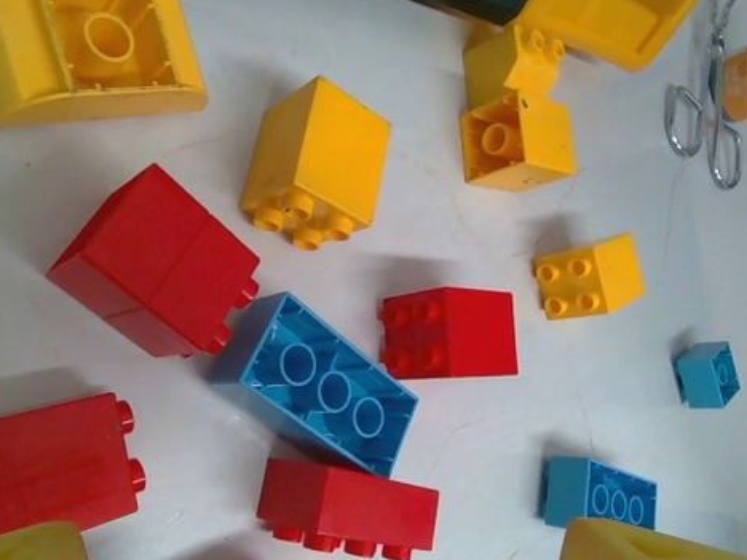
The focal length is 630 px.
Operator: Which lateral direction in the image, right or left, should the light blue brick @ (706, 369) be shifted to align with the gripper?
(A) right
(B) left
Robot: B
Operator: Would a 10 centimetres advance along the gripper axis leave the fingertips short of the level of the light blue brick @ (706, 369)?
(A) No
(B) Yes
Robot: B
